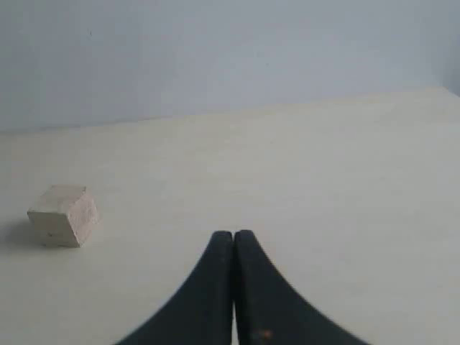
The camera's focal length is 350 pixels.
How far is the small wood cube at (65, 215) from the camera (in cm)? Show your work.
Real size: about 7.4 cm
Edge pixels: (41, 239), (89, 192)
Apparent size = sqrt((89 - 41)^2 + (239 - 192)^2) = 67 px
Depth = focal length * real size / apparent size = 350 * 7.4 / 67 = 38.7 cm
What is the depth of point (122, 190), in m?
0.497
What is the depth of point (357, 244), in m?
0.374
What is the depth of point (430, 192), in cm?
43.5
